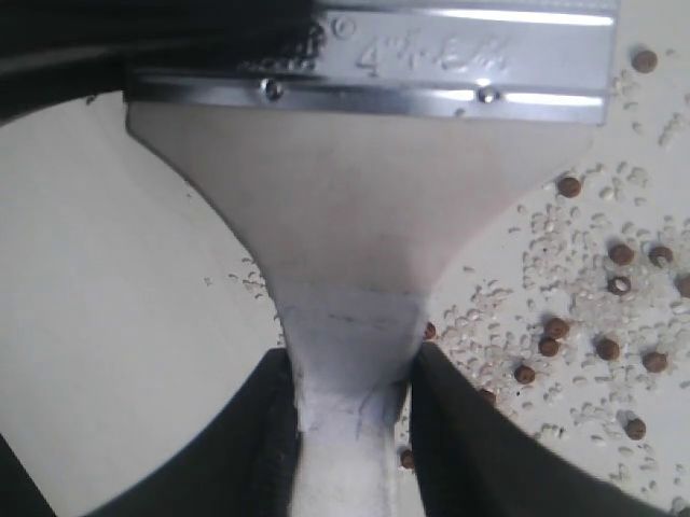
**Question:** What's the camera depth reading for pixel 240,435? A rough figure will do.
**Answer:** around 86 mm

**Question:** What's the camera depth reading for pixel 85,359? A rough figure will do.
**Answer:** around 297 mm

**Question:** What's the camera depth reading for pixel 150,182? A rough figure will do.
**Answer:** around 269 mm

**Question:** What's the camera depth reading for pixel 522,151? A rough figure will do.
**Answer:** around 100 mm

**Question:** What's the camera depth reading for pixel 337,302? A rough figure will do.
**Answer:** around 107 mm

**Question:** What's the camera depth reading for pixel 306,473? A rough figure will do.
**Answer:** around 115 mm

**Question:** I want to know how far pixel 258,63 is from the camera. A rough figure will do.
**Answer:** around 97 mm

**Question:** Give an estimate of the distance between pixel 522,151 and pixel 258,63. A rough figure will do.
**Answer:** around 51 mm

